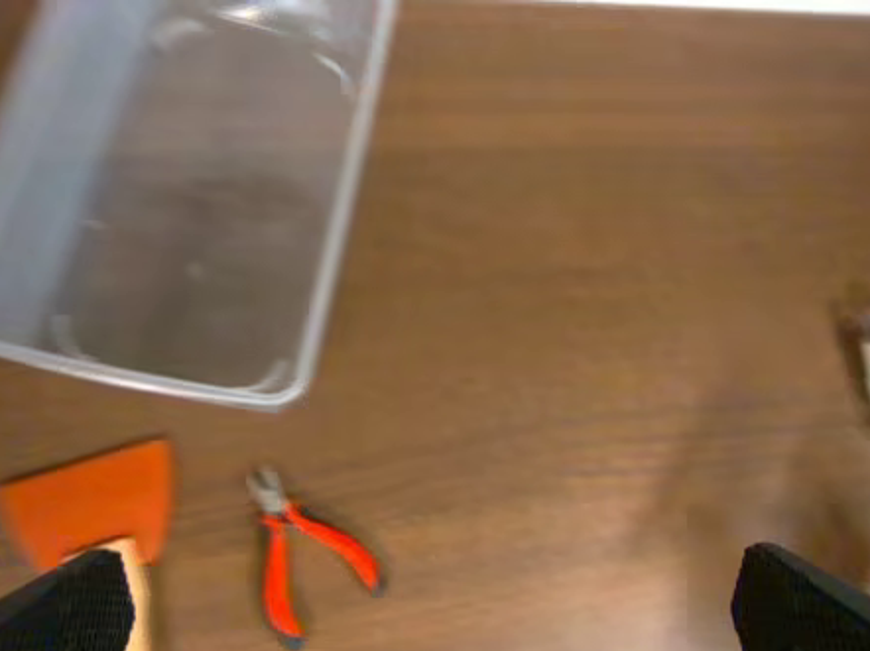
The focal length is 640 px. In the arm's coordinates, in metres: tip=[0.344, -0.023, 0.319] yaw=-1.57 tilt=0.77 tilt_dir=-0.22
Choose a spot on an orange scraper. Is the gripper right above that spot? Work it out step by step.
Orange scraper: pixel (91, 504)
Where the gripper would land: (326, 551)
Offset right in the picture ≈ -0.141 m
Offset up in the picture ≈ 0.026 m
Picture right, in the arm's axes = (cos(yaw), sin(yaw)) = (cos(-1.57), sin(-1.57)) = (0.001, -1.000)
Picture up, in the arm's axes = (-sin(yaw), cos(yaw)) = (1.000, 0.001)
Move = offset right × picture right + offset up × picture up = -0.141 × (0.001, -1.000) + 0.026 × (1.000, 0.001) = (0.026, 0.141) m
New position = tip + move = (0.344, -0.023) + (0.026, 0.141) = (0.370, 0.118) m
Distance to move = √(0.026² + 0.141²) = 0.143 m
Lined up (within 0.02 m)? 0.143 ≥ 0.02, so no
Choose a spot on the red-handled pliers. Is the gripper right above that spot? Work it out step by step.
Red-handled pliers: pixel (280, 512)
Where the gripper would land: (326, 551)
Offset right in the picture ≈ -0.030 m
Offset up in the picture ≈ 0.024 m
Picture right, in the arm's axes = (cos(yaw), sin(yaw)) = (cos(-1.57), sin(-1.57)) = (0.001, -1.000)
Picture up, in the arm's axes = (-sin(yaw), cos(yaw)) = (1.000, 0.001)
Move = offset right × picture right + offset up × picture up = -0.030 × (0.001, -1.000) + 0.024 × (1.000, 0.001) = (0.024, 0.030) m
New position = tip + move = (0.344, -0.023) + (0.024, 0.030) = (0.368, 0.007) m
Distance to move = √(0.024² + 0.030²) = 0.038 m
Lined up (within 0.02 m)? 0.038 ≥ 0.02, so no
